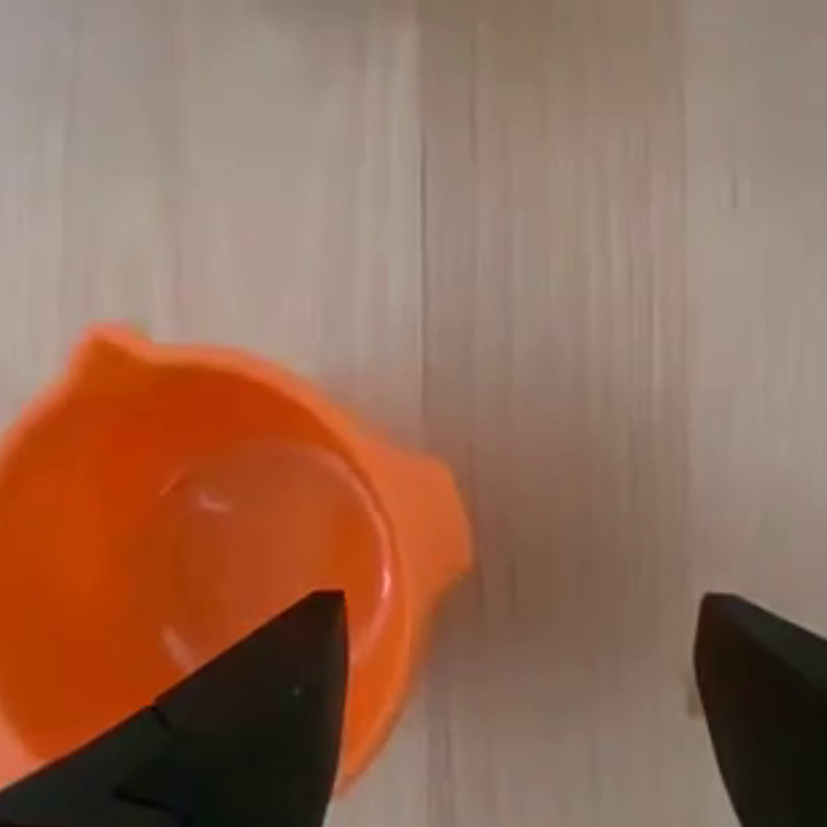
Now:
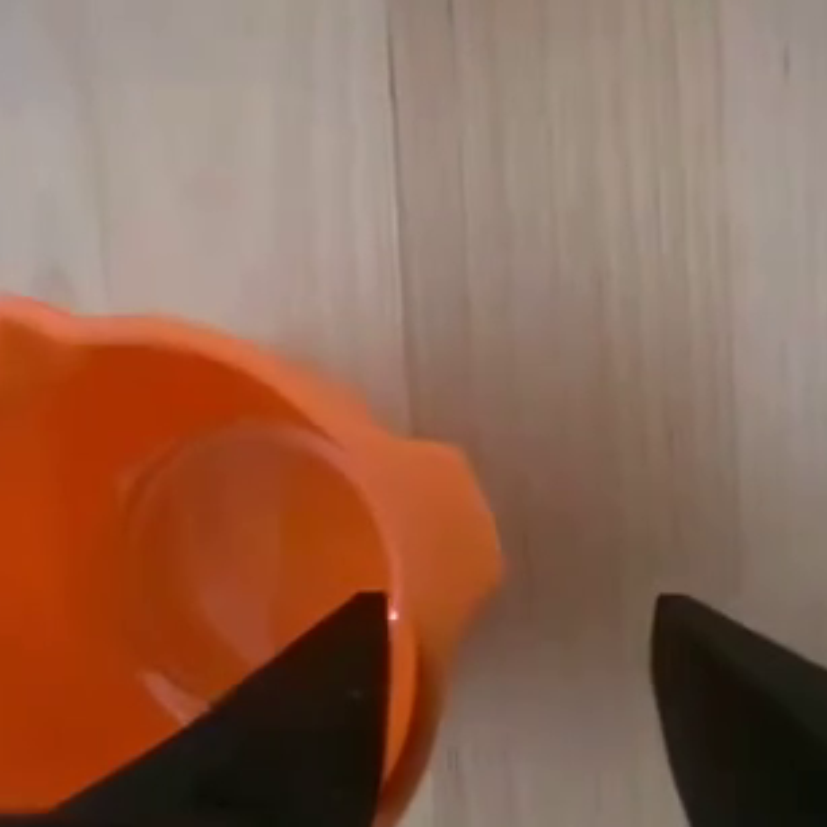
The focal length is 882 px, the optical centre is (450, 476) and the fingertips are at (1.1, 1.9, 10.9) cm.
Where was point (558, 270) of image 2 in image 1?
[549, 329]
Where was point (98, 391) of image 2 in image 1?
[163, 405]
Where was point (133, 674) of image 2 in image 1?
[163, 650]
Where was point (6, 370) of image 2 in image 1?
[96, 382]
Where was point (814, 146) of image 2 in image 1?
[755, 250]
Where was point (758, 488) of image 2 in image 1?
[703, 516]
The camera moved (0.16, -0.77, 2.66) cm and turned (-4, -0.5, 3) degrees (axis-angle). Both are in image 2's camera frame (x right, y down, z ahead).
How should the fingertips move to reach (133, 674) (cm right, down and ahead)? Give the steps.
In image 1: (163, 650)
Lens distortion: small
With the camera's turn undone = (163, 650) rotated by (4, 0.5, -3) degrees = (183, 601)
Shift in y = 601 - 674 = -73 px
Pixels from centre = 601 - 476 = 125 px
Depth = (focal length × move down - pixels from centre × move ahead) / shift = (882 × (-0.77) - 125 × 2.66) / (-73) = (-679.14 - 332.5) / (-73) = -1011.64 / (-73) = 13.9 cm
Right of the camera = (x - centre x) × depth / focal length = (133 - 450) × 13.9 / 882 = -5.0 cm
Down from the camera = (y - centre y) × depth / focal length = (674 - 476) × 13.9 / 882 = 3.1 cm
Offset = (right, down, depth) - fingertips = (-5.0, 3.1, 13.9) - (1.1, 1.9, 10.9) = (-6.1, 1.2, 3.0) cm
Between the fingers? no
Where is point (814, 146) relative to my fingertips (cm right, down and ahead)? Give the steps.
In image 1: (755, 250)
Lens distortion: small
With the camera's turn undone = (755, 250) rotated by (4, 0.5, -3) degrees = (756, 166)
Shift in x = 756 - 814 = -58 px
Pixels from centre = 756 - 450 = 306 px
Depth = (focal length × move right - pixels from centre × move ahead) / shift = (882 × 0.16 - 306 × 2.66) / (-58) = (141.12 - 813.96) / (-58) = -672.84 / (-58) = 11.6 cm
Right of the camera = (x - centre x) × depth / focal length = (814 - 450) × 11.6 / 882 = 4.8 cm
Down from the camera = (y - centre y) × depth / focal length = (146 - 476) × 11.6 / 882 = -4.3 cm
Offset = (right, down, depth) - fingertips = (4.8, -4.3, 11.6) - (1.1, 1.9, 10.9) = (3.7, -6.2, 0.7) cm
Between the fingers? no
